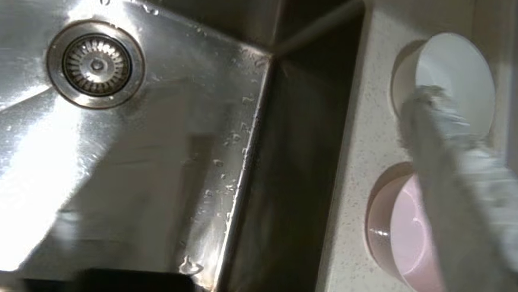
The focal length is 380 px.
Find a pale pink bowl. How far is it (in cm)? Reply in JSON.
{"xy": [399, 234], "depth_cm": 38.9}
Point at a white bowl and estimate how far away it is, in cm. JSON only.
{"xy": [447, 64], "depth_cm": 42.5}
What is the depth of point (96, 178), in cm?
47.9
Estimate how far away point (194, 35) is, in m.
0.567
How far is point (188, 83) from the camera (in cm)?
55.3
